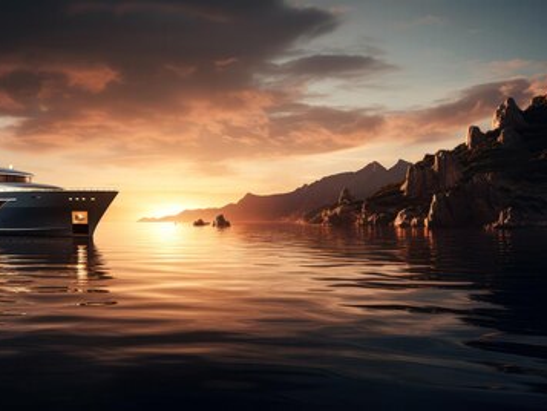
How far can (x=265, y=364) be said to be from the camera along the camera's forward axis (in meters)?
8.42

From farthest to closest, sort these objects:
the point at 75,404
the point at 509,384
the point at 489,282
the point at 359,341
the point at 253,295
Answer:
the point at 489,282 > the point at 253,295 > the point at 359,341 > the point at 509,384 > the point at 75,404

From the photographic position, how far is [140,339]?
9.95 metres

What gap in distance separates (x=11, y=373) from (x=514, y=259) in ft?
101

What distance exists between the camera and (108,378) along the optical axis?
7.40m

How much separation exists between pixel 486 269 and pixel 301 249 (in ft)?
65.2

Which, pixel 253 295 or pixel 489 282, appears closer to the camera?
pixel 253 295

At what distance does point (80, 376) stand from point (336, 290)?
11.4 metres

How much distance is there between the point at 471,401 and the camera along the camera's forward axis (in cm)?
688

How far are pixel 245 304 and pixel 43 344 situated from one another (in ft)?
20.6

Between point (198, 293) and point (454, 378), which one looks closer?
point (454, 378)

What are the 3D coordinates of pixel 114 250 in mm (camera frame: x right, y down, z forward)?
(-12081, 3430, 41870)

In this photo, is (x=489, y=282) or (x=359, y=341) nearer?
(x=359, y=341)

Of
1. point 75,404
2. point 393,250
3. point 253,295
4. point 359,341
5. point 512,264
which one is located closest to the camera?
point 75,404

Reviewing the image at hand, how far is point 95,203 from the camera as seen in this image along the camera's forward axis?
57.2 m

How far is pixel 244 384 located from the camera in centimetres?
734

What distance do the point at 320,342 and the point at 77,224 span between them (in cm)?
5285

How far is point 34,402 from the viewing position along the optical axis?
6268mm

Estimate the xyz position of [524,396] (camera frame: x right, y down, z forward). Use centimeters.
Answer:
(302, 231, 715)

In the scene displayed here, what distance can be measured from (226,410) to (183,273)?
17.8 meters

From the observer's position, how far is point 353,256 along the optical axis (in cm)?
3583

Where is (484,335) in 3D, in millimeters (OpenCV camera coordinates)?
(3972, 2453, 11094)

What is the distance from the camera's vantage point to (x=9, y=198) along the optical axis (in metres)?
57.9
